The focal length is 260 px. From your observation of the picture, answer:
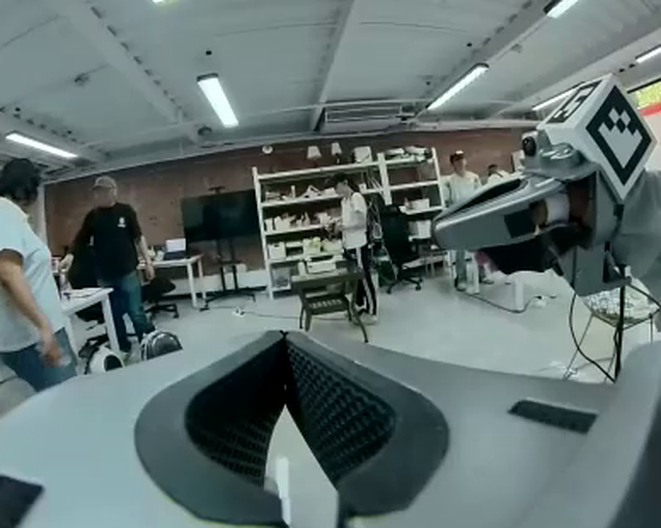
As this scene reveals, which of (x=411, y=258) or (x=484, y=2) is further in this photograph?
(x=411, y=258)

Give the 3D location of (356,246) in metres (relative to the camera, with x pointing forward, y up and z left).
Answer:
(2.641, 0.177, -0.270)

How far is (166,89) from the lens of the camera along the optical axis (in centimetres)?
211.6

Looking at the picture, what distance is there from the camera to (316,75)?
8.499ft

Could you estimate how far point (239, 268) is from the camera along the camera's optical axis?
13.423 feet

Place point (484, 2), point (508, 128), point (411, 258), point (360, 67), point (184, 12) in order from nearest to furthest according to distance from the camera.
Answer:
point (184, 12) < point (484, 2) < point (360, 67) < point (411, 258) < point (508, 128)

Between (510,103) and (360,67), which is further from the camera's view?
(510,103)

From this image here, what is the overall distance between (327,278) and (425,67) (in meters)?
3.015

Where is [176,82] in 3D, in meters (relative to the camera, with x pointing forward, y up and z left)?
(2.038, 1.956, 1.679)

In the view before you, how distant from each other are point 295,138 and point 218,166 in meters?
1.423

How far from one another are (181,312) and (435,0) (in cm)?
474.2

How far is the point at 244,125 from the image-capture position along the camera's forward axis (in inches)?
143.65

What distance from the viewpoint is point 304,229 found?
3748 millimetres

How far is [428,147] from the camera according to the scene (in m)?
4.470

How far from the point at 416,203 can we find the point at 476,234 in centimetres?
418.1

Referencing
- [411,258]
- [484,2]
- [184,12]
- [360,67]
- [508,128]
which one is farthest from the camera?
[508,128]

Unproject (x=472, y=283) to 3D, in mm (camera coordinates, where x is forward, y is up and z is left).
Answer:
(3026, -282, -1703)

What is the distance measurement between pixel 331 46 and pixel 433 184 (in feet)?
9.445

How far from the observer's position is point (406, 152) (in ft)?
12.767

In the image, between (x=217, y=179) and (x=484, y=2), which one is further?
(x=217, y=179)

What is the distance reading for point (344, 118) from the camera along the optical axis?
348.9 centimetres

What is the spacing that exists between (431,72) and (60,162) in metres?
6.357

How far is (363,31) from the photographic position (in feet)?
6.114
